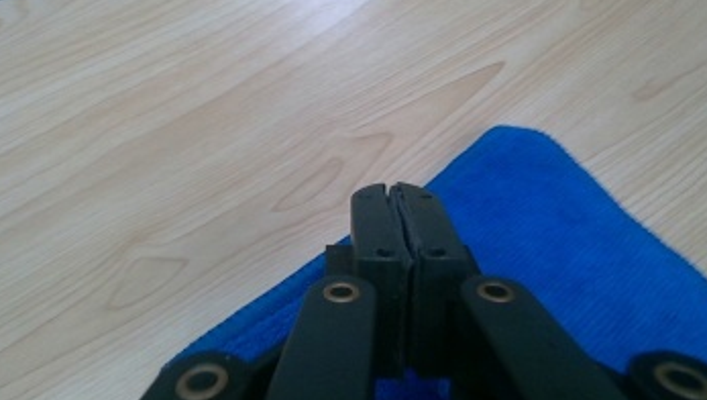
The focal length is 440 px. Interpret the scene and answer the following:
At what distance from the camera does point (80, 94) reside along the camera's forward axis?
0.656ft

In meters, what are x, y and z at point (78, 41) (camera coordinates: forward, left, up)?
(0.215, 0.137, 0.079)

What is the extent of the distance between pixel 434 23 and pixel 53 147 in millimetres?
189

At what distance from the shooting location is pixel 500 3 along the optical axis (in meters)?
0.24

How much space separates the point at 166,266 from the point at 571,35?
8.74 inches

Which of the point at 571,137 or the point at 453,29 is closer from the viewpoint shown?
the point at 571,137

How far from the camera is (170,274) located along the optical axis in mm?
163

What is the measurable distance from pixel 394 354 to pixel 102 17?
9.12 inches

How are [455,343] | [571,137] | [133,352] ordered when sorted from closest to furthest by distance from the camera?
[455,343], [133,352], [571,137]

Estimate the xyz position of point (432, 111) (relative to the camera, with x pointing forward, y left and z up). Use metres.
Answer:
(0.202, -0.036, 0.040)

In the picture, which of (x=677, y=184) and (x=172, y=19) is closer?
(x=677, y=184)

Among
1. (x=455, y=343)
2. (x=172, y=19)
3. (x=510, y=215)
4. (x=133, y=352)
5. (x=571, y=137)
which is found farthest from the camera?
(x=172, y=19)

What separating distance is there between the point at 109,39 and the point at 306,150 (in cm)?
12.0

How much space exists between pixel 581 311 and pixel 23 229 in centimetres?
21.0

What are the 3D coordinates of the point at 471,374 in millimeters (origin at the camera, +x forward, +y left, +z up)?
(70, -19, -28)

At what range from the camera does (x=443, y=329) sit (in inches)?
3.20

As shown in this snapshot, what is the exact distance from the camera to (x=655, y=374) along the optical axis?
59 mm

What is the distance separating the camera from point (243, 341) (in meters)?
0.14

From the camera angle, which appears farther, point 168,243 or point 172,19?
point 172,19

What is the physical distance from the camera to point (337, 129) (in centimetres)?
19.5

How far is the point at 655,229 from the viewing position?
0.585ft

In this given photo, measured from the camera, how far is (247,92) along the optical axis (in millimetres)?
203

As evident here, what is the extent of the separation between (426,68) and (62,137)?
168 mm
